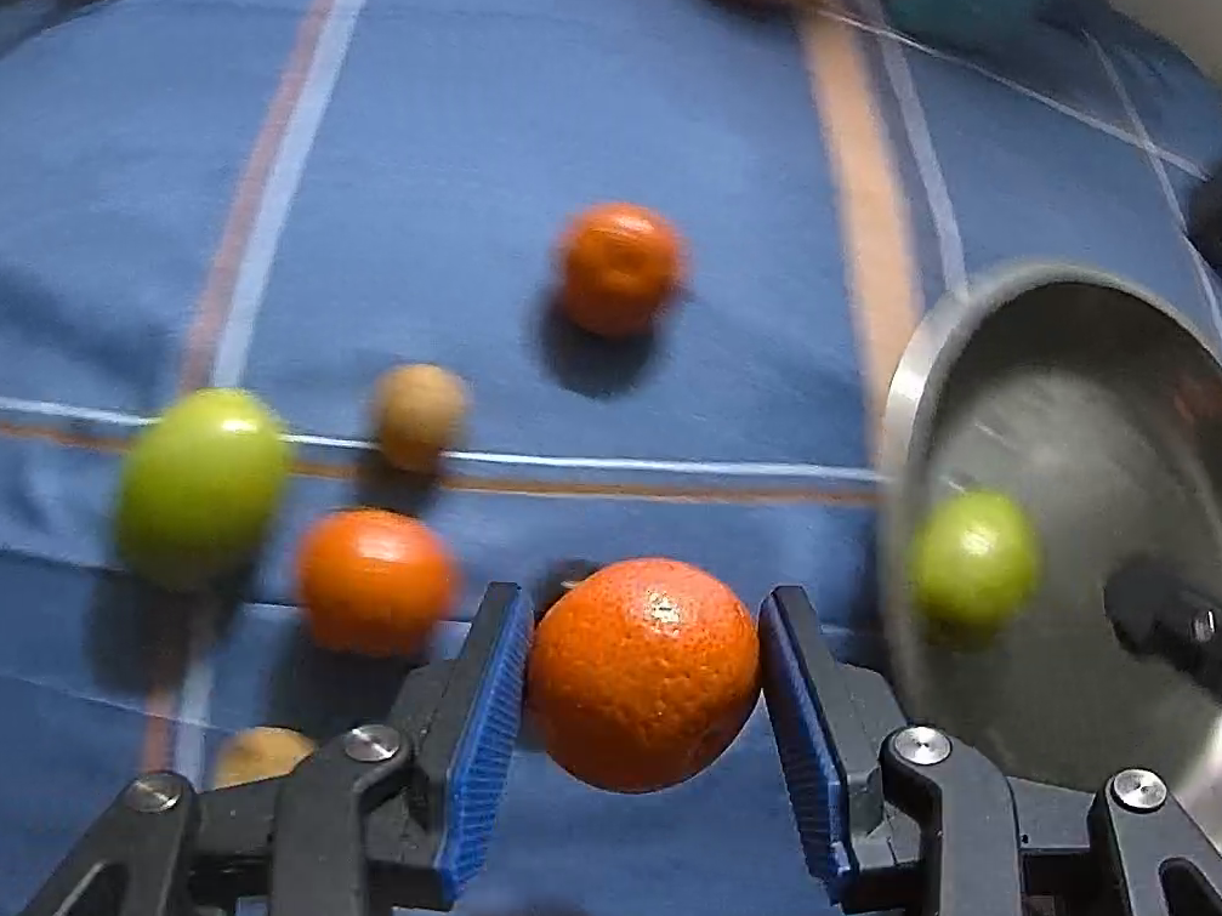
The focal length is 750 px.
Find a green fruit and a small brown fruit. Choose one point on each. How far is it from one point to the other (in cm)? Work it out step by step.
Green fruit: pixel (971, 559), depth ≈ 18.0 cm
Small brown fruit: pixel (416, 411), depth ≈ 17.6 cm
Gap across the image ≈ 14.7 cm
Depth gap = 18.0 − 17.6 = 0.4 cm
Total distance = √(gap across the image² + depth gap²) = √(14.7² + 0.4²) = 14.7 cm
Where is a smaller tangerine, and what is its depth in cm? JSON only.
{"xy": [374, 579], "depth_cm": 14.8}
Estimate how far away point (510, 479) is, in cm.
19.5
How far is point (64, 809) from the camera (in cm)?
12.9
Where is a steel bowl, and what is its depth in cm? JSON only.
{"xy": [1218, 402], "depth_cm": 24.9}
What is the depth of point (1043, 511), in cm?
23.4
